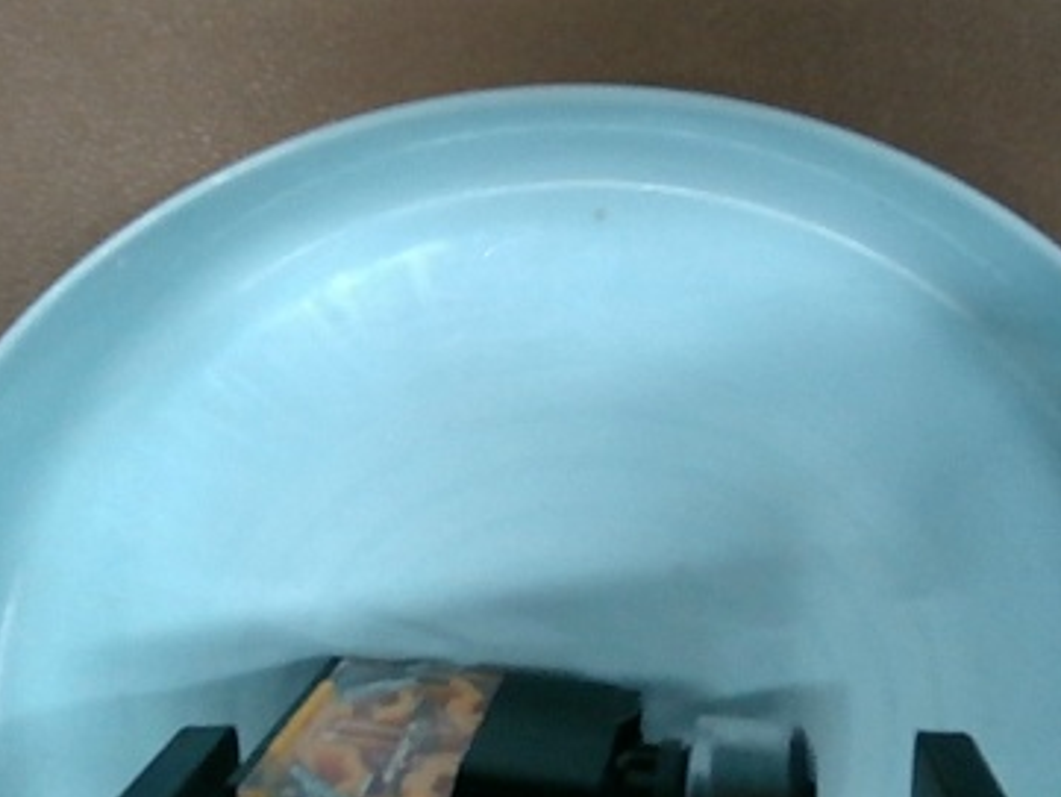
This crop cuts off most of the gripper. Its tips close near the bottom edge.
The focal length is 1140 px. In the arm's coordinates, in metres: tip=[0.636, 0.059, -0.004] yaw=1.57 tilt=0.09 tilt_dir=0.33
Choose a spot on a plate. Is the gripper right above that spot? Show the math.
Plate: pixel (680, 395)
Where the gripper would land: (575, 793)
Error right in the picture ≈ 0.016 m
Error up in the picture ≈ 0.060 m
Picture right, in the arm's axes = (cos(yaw), sin(yaw)) = (cos(1.57), sin(1.57)) = (0.001, 1.000)
Picture up, in the arm's axes = (-sin(yaw), cos(yaw)) = (-1.000, 0.001)
Move = error right × picture right + error up × picture up = 0.016 × (0.001, 1.000) + 0.060 × (-1.000, 0.001) = (-0.060, 0.016) m
Target = tip + move = (0.636, 0.059) + (-0.060, 0.016) = (0.576, 0.075) m
Length of the move = √((-0.060)² + 0.016²) = 0.062 m
Lined up (within 0.02 m)? 0.062 ≥ 0.02, so no
